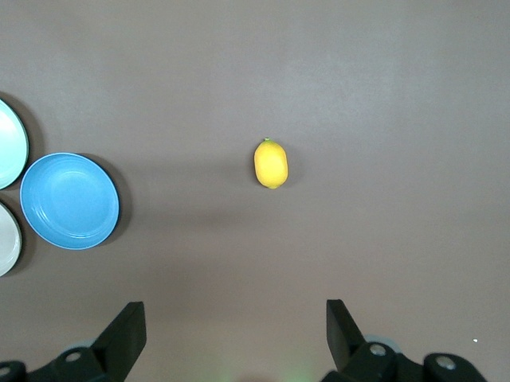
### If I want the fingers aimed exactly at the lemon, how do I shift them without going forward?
The offset is 1.6in right and 2.6in up.

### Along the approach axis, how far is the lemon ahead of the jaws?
15.1in forward.

